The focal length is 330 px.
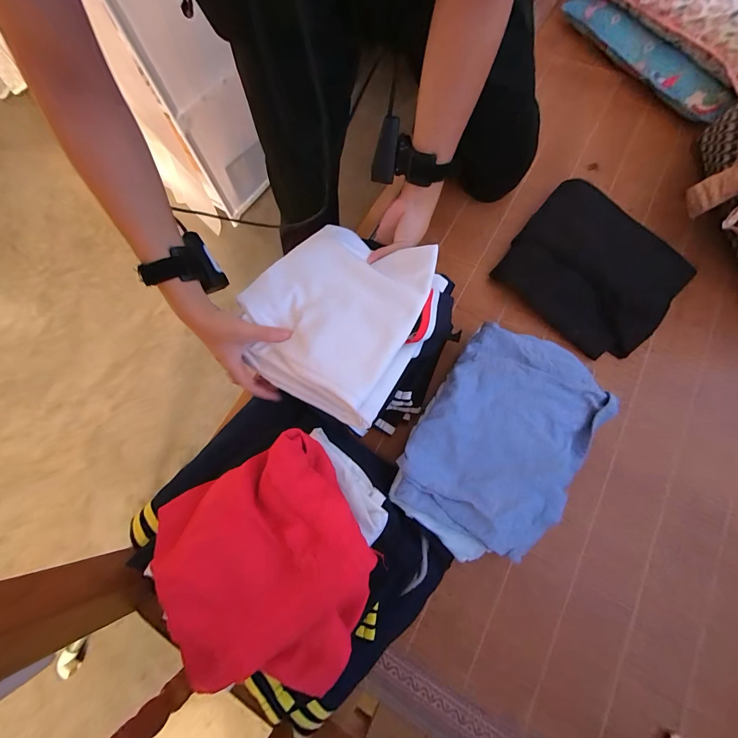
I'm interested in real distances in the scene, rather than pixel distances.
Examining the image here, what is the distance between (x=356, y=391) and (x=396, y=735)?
1.290 feet

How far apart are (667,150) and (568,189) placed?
26.3 centimetres

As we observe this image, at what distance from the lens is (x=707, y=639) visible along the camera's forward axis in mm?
380

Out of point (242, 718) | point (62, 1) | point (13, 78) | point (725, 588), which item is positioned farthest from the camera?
point (13, 78)

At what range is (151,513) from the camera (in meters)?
0.397

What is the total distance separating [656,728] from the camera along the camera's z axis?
0.359m

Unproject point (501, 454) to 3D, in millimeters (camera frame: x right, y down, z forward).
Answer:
(153, 99, 379)

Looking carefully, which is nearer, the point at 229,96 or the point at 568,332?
the point at 568,332

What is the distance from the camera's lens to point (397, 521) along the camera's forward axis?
1.222 feet

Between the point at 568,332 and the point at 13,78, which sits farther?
the point at 13,78

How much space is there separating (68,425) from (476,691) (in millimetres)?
1086

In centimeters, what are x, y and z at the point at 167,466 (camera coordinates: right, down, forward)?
(-51.1, 24.9, 83.3)

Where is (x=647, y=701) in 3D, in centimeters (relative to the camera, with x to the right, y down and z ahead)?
(31.2, 37.1, 36.6)

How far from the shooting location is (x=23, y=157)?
1231 mm

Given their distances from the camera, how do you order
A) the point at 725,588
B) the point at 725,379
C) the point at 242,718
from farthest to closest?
the point at 242,718 > the point at 725,379 > the point at 725,588

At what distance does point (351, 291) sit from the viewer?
39.3cm

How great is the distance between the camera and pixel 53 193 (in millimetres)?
1113

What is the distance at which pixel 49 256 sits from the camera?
41.64 inches

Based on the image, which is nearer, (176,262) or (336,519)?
(336,519)

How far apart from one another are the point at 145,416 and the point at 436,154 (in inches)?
36.86

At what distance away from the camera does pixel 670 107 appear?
63.4 centimetres

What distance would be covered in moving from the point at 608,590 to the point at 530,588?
0.094 metres

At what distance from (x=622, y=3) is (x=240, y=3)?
30.73 inches
